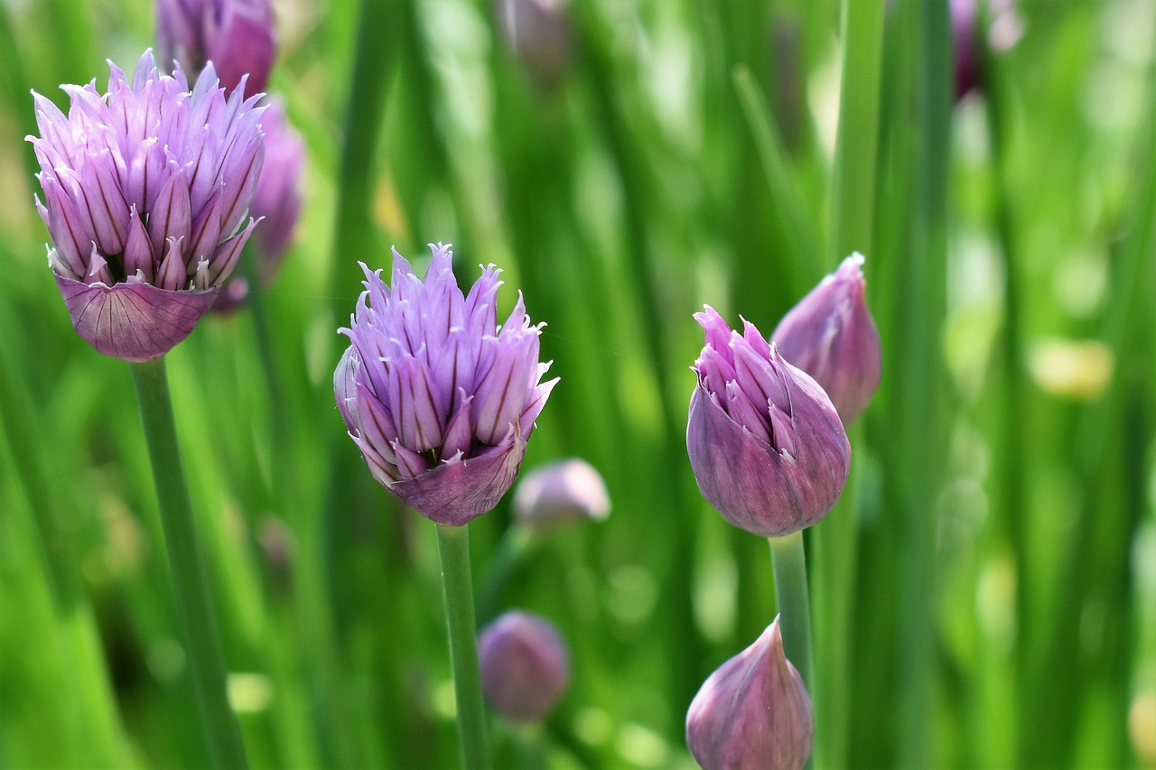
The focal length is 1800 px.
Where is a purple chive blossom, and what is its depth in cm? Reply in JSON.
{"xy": [144, 201], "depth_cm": 15.1}
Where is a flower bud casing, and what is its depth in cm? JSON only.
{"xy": [763, 433], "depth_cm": 15.5}
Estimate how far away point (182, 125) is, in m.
0.152
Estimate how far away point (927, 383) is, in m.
0.195
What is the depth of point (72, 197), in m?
0.146
